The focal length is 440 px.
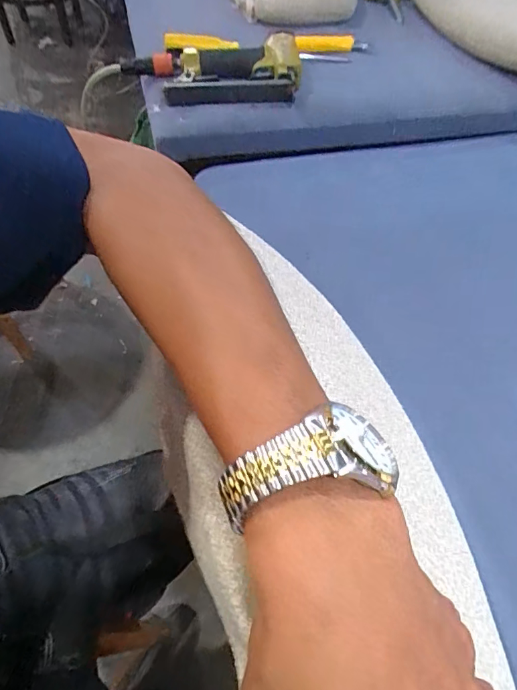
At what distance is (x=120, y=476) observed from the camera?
561mm

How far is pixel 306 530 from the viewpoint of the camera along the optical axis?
0.137 m

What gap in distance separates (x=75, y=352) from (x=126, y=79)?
0.811 metres

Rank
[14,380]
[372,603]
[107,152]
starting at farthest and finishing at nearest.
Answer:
[14,380] → [107,152] → [372,603]

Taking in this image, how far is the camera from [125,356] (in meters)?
1.268

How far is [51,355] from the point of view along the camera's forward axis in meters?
1.295

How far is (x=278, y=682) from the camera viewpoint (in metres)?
0.140

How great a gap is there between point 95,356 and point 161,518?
0.844 meters

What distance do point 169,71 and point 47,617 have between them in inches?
29.04

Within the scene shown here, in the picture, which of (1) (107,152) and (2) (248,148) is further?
(2) (248,148)

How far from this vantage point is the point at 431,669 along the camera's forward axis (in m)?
0.141

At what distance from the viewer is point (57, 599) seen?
460 millimetres

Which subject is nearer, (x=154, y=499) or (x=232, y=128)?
(x=154, y=499)

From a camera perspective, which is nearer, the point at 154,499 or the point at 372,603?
the point at 372,603

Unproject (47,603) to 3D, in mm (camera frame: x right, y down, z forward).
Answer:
(-216, 266, 456)

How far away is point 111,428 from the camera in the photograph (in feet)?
3.890

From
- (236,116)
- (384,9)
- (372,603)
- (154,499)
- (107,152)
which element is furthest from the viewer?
(384,9)

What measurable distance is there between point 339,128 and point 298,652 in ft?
2.118

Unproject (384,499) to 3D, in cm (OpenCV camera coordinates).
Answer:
(4.3, 5.3, 15.2)

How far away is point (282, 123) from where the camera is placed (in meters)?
0.620

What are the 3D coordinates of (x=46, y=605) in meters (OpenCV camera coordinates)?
(-0.218, 0.267, 0.455)

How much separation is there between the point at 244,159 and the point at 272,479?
0.588m

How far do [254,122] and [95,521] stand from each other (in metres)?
0.559
